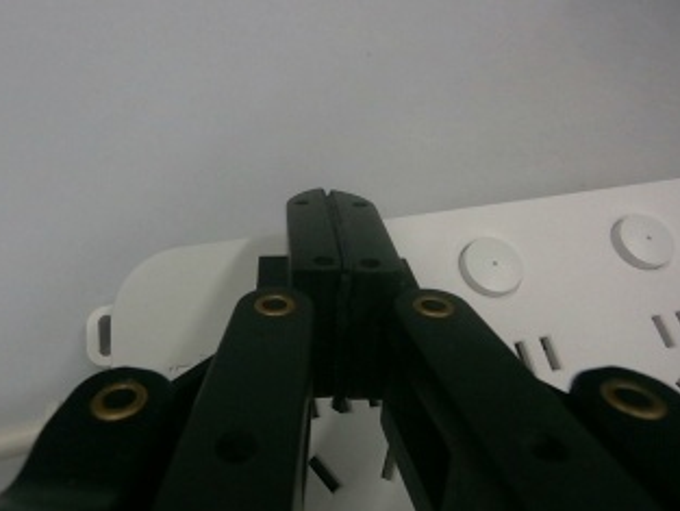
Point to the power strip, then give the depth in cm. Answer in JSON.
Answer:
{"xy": [583, 281], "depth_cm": 12.0}

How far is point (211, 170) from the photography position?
0.15 metres

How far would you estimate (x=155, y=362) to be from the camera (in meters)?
0.10

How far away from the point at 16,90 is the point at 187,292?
0.12 meters

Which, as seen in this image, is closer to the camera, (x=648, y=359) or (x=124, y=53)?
(x=648, y=359)

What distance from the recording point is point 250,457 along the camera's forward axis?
0.05 meters

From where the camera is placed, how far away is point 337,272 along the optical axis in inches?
3.20

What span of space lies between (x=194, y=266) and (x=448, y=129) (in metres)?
0.11

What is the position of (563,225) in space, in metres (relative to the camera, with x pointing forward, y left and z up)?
(0.126, -0.057, 0.008)

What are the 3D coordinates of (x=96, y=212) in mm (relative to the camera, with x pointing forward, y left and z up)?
(142, 77, 14)

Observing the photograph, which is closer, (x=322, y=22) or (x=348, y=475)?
(x=348, y=475)

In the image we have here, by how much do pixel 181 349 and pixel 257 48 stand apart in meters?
0.13

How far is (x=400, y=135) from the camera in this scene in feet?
0.56

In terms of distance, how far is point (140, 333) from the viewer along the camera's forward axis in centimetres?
9.8

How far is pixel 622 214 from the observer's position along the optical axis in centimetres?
13.1

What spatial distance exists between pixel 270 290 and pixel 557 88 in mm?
165

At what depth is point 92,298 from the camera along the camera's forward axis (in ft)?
0.43

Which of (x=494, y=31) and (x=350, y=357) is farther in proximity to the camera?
(x=494, y=31)
